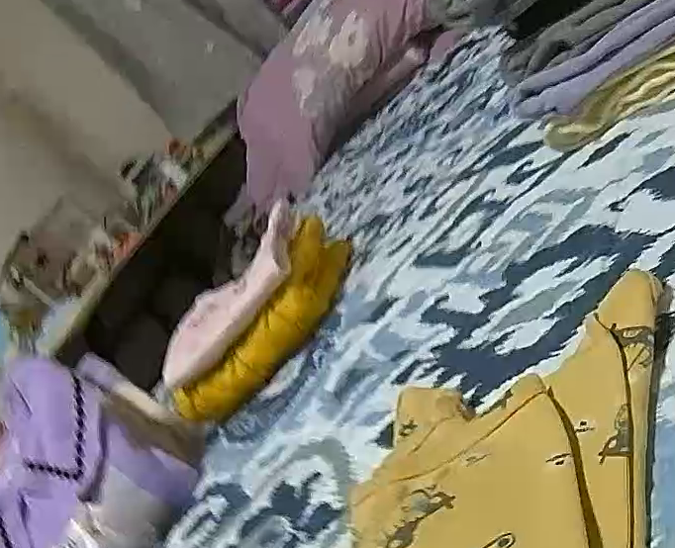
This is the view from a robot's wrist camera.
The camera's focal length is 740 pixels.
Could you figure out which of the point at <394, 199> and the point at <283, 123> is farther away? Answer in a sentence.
Comparing the point at <283, 123> and the point at <394, 199>, the more distant object is the point at <283, 123>.

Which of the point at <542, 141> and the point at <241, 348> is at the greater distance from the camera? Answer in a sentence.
Of the two, the point at <542, 141> and the point at <241, 348>, the farther is the point at <241, 348>.

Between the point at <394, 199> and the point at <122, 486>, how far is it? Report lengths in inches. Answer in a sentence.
Measured in 3D, the distance from the point at <122, 486> to the point at <394, 199> is 15.4 inches.

